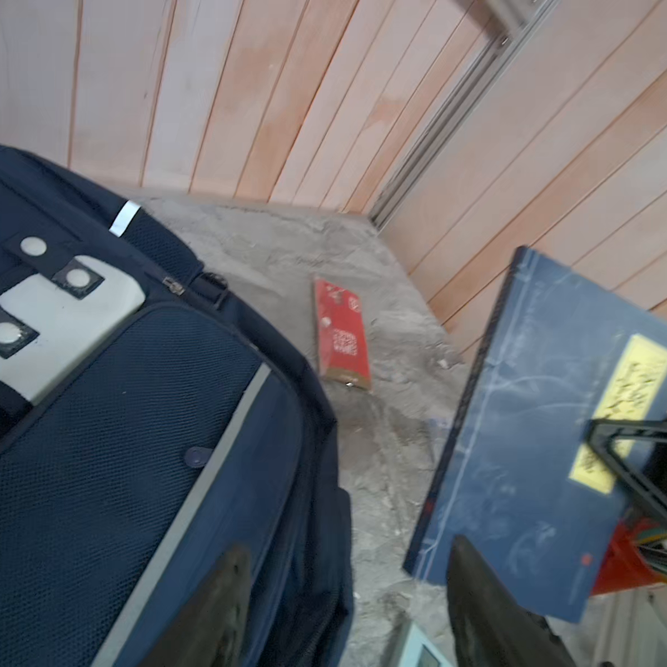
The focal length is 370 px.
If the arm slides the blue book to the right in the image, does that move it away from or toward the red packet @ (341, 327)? Away from.
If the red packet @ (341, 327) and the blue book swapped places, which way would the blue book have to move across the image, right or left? Left.
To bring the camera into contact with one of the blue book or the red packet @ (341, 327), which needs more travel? The red packet.
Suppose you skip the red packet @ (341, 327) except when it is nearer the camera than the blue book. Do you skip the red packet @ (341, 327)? Yes.
